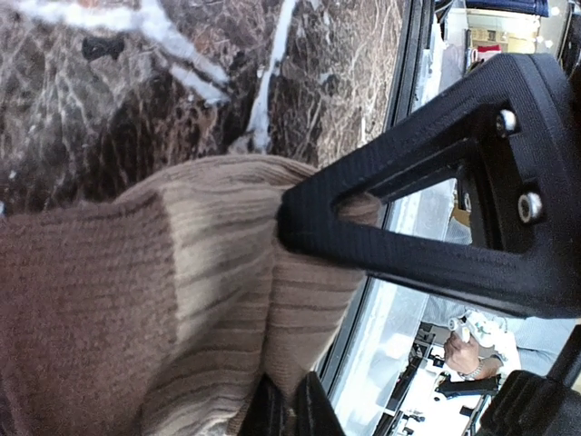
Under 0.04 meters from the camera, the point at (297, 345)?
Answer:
no
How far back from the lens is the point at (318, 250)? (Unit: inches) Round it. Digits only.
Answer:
3
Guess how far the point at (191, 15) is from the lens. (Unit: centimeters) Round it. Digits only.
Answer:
6
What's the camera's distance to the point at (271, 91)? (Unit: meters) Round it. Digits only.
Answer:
0.08
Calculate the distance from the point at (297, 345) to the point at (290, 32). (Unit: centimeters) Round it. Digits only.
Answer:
9
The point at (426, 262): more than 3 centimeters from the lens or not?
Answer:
yes
